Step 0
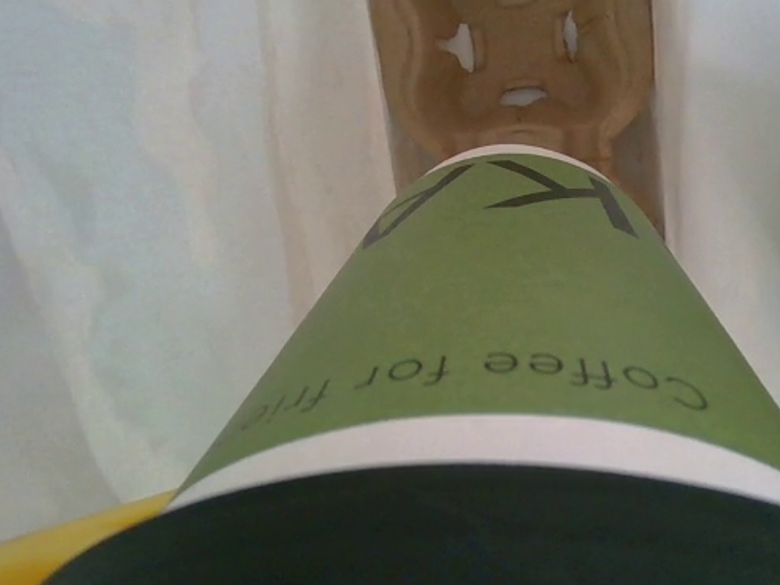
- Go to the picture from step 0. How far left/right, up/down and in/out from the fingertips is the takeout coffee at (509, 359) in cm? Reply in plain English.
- 0.1 centimetres right, 3.5 centimetres up and 1.1 centimetres back in the gripper frame.
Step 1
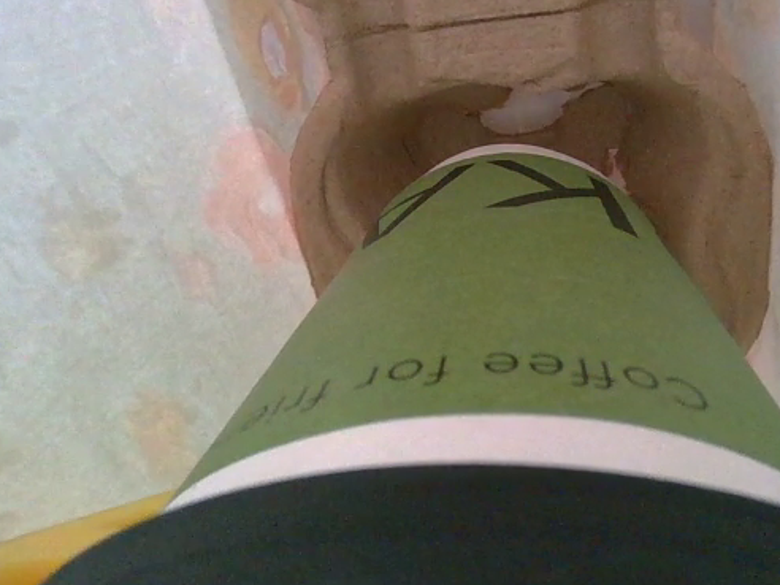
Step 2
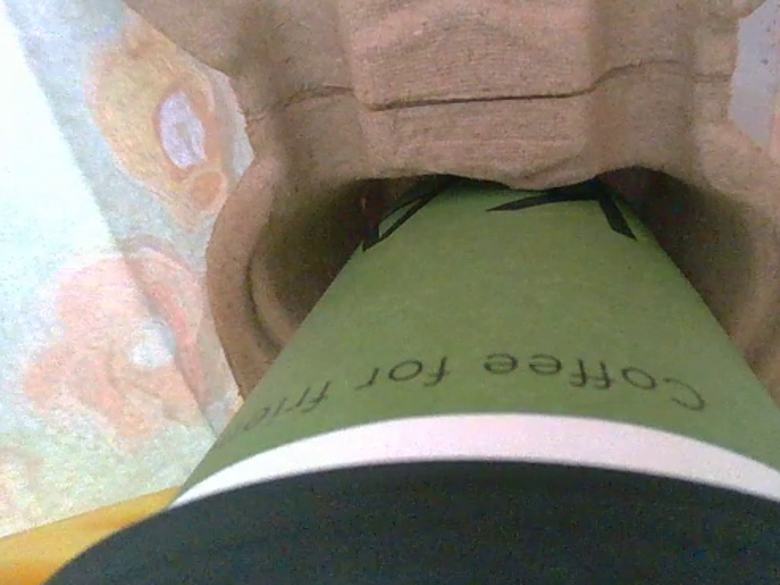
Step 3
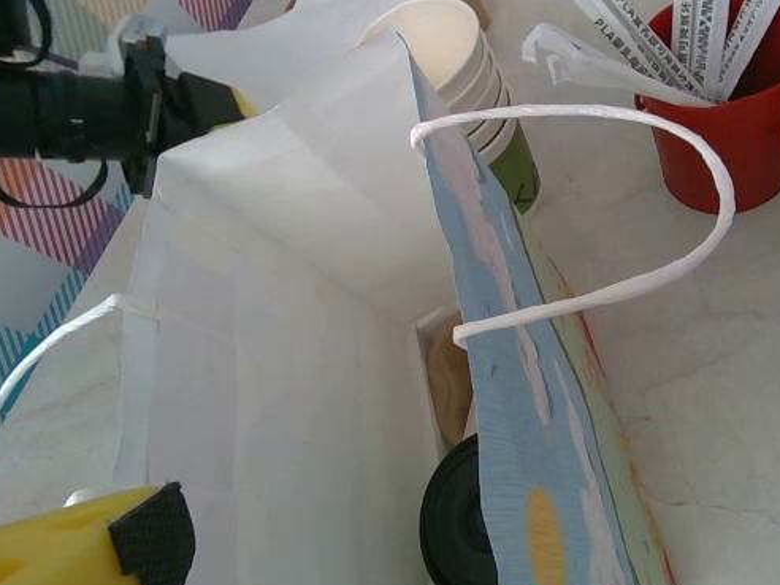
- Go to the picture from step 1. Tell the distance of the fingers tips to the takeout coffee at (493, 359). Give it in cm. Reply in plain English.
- Around 3.8 centimetres to the takeout coffee at (493, 359).
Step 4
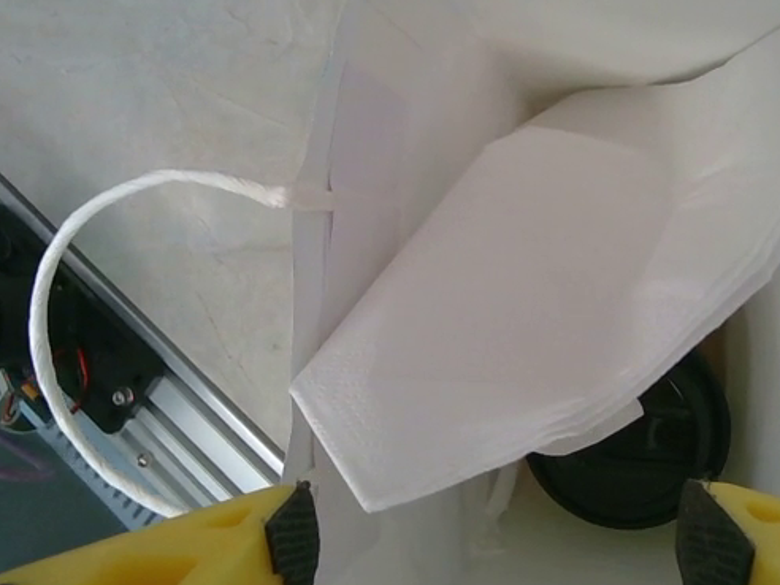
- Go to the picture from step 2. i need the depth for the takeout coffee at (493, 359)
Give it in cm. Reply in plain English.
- The depth is 6.6 centimetres.
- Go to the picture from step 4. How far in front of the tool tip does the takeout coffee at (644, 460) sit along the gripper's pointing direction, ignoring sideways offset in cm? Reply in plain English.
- About 13.0 centimetres along the axis.
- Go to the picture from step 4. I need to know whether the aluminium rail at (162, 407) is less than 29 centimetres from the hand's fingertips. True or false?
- false
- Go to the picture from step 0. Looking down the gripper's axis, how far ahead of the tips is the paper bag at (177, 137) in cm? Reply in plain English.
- Something like 24.8 centimetres.
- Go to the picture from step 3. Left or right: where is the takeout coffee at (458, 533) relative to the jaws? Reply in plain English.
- I'd say left.
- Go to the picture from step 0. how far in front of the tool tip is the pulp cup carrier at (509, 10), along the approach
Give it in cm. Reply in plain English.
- I'd say 22.7 centimetres.
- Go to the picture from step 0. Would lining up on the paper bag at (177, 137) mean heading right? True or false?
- false
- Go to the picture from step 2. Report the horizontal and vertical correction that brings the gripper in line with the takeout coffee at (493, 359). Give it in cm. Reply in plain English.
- Needs 0.1 centimetres left and 3.6 centimetres up to point at the takeout coffee at (493, 359).
